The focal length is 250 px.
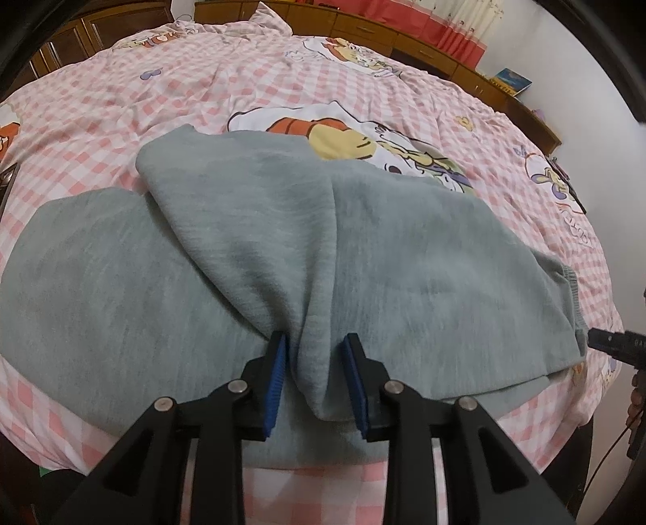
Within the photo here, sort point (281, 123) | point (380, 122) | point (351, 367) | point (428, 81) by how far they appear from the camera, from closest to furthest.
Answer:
point (351, 367) < point (281, 123) < point (380, 122) < point (428, 81)

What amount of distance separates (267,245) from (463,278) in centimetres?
13.3

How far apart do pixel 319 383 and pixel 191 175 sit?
0.138m

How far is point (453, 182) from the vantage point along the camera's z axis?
0.262 metres

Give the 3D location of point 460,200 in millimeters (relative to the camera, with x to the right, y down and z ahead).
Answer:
(126, -64, 177)

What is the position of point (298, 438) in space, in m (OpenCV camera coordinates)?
(-0.007, 0.079, 0.101)

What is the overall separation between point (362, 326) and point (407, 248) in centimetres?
6.1

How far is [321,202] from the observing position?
0.135 m

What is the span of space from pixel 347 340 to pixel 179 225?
108 mm

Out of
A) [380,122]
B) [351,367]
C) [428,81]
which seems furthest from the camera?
[428,81]

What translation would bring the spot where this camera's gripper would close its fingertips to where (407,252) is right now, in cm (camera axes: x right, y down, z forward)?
(5.9, -5.0, 1.4)

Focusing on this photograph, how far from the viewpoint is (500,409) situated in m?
0.122

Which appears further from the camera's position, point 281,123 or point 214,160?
point 281,123

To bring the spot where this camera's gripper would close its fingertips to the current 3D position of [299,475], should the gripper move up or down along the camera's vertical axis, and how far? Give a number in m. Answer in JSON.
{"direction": "down", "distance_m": 0.068}

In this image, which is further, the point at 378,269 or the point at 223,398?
the point at 378,269

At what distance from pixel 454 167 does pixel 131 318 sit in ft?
1.213

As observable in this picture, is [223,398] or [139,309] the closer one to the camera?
[223,398]

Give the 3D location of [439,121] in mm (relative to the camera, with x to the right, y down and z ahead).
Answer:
(256, -312, 380)

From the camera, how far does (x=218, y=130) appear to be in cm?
22.3

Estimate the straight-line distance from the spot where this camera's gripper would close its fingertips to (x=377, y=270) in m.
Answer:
0.052

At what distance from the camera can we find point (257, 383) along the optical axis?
0.080 meters

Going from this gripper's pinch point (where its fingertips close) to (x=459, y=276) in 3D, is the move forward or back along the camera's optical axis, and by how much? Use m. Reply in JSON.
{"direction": "forward", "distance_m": 0.020}

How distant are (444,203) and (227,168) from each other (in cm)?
16.2

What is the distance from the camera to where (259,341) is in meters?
0.114

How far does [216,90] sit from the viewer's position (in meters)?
0.261

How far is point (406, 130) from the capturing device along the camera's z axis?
1.014ft

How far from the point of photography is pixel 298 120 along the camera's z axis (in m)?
0.246
